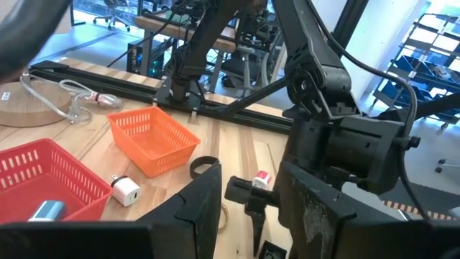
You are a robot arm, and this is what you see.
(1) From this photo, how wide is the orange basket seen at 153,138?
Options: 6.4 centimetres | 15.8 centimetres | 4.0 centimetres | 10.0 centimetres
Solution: 15.8 centimetres
